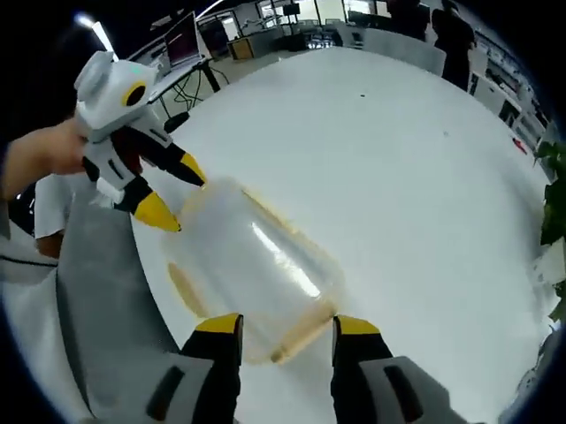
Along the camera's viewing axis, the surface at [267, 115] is 359 millimeters out.
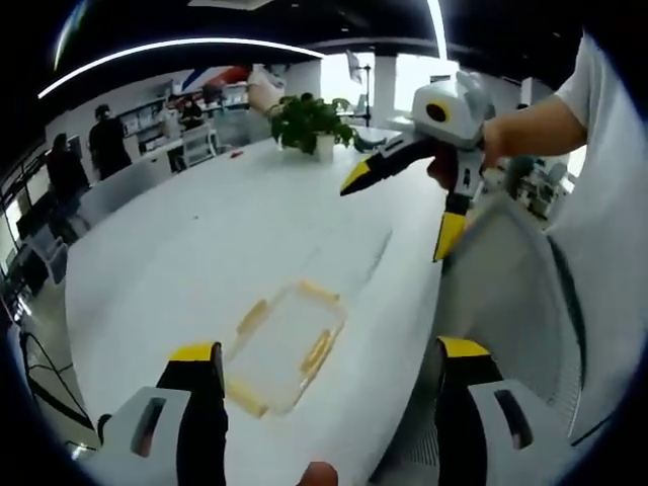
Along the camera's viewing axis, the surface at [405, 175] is 749 millimeters out.
